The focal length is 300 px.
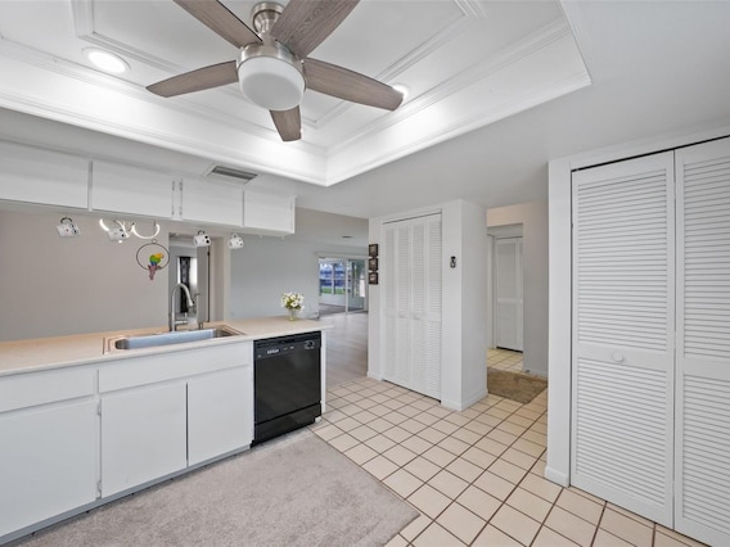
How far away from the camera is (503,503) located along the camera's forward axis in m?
1.90

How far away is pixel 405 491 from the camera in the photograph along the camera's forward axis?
6.54 feet

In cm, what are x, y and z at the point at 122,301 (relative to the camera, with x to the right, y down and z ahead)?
(-345, 39, 436)

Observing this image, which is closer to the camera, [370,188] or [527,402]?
[370,188]

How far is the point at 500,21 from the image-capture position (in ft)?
4.27

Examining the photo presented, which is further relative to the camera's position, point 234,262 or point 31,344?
point 234,262

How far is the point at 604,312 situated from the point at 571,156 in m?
1.05

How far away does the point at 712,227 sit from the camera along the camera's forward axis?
160 cm

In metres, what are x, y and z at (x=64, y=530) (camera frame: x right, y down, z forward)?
(-1.67, 1.43, 1.70)

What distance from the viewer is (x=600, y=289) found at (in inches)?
76.5

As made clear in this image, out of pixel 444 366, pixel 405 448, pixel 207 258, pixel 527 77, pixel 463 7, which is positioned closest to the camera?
pixel 463 7

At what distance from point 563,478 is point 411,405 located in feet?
4.97

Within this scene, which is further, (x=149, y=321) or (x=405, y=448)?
(x=149, y=321)

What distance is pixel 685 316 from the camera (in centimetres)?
167

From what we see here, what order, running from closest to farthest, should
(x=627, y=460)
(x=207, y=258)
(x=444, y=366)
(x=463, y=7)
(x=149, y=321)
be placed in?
(x=463, y=7), (x=627, y=460), (x=444, y=366), (x=149, y=321), (x=207, y=258)

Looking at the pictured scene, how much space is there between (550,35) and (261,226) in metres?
2.48

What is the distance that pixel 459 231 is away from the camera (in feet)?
10.5

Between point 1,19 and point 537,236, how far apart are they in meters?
5.09

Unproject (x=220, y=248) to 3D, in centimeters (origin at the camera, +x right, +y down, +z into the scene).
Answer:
(-312, -55, 661)

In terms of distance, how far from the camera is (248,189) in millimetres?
2845

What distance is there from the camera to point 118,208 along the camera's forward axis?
2.22m

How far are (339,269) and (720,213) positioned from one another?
11.3 meters

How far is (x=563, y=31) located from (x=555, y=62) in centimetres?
11
